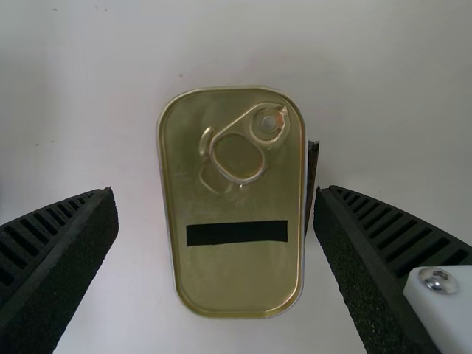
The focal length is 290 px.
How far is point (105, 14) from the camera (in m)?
0.141
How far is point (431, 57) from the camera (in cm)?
14.2
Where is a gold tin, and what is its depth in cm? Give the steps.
Location: (231, 143)
Endpoints: (164, 201), (304, 201)
Size in the image = 304 - 164 = 140 px
True size ~ 5.6 cm
Depth = focal length * true size / size in the image = 290 * 5.6 / 140 = 11.6 cm
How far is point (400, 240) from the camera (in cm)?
7.8
